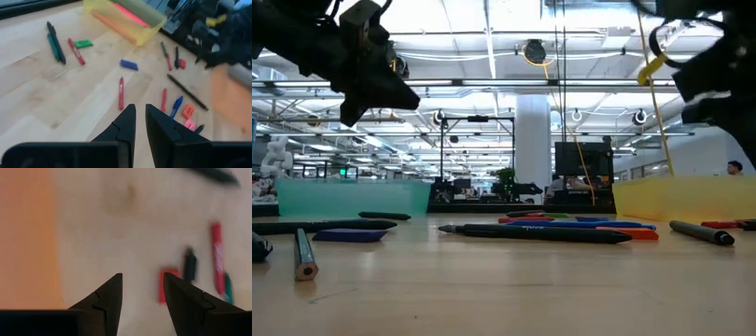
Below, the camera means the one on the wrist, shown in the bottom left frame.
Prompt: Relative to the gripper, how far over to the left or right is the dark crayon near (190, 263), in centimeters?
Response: right 5.3 centimeters

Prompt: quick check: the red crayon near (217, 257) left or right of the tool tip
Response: right

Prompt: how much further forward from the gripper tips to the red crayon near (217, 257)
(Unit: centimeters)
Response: 5.0 centimeters

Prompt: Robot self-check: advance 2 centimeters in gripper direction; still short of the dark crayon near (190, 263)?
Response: yes

